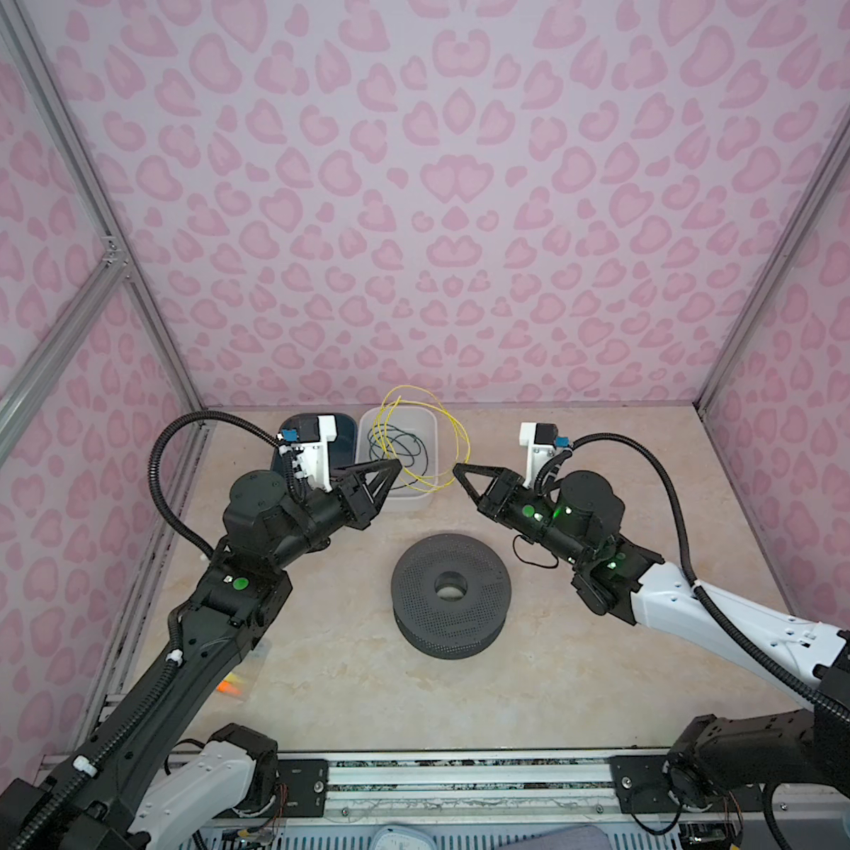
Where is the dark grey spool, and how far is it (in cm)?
(467, 626), 83.3 cm
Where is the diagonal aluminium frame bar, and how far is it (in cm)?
(83, 298), 84.7 cm
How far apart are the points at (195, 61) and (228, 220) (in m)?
0.23
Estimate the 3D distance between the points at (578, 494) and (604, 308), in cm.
63.2
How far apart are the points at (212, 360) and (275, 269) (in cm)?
28.0
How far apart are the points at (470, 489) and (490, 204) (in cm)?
52.5
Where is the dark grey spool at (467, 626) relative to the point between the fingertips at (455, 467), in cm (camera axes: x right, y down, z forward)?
2.5, 25.3, 9.4
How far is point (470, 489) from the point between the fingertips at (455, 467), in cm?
4.4
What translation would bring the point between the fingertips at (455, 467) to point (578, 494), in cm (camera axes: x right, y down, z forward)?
12.5, 2.6, -15.7
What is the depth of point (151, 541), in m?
1.07
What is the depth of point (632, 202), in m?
0.92
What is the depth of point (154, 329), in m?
1.06
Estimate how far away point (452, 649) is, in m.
0.88
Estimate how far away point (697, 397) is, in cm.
125.5
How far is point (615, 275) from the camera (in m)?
1.02
